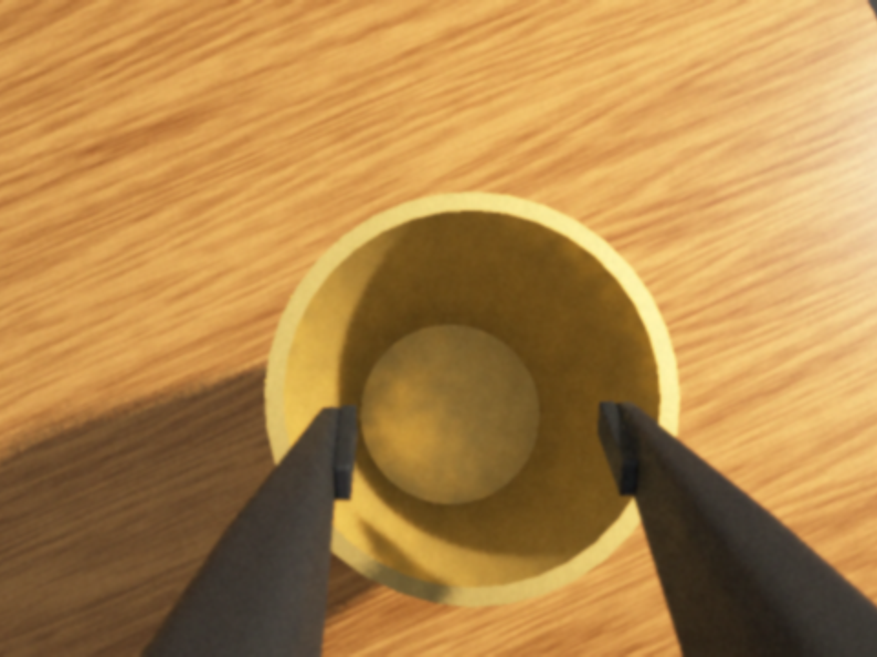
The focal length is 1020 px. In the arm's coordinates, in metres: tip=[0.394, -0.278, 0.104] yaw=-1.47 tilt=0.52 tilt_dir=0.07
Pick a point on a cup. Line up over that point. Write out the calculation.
Cup: at (472, 393)
Spot straight below the gripper: (448, 432)
Gap right in the image ≈ 0.006 m
Gap up in the image ≈ 0.009 m
Image right, in the arm's axes = (cos(yaw), sin(yaw)) = (cos(-1.47), sin(-1.47)) = (0.101, -0.995)
Image up, in the arm's axes = (-sin(yaw), cos(yaw)) = (0.995, 0.101)
Move = gap right * image right + gap up * image up = 0.006 * (0.101, -0.995) + 0.009 * (0.995, 0.101) = (0.010, -0.005) m
Goal = tip + move = (0.394, -0.278) + (0.010, -0.005) = (0.404, -0.283) m
Length of the move = sqrt(0.010^2 + (-0.005)^2) = 0.011 m
Lined up already (within 0.02 m)? 0.011 < 0.02, so yes
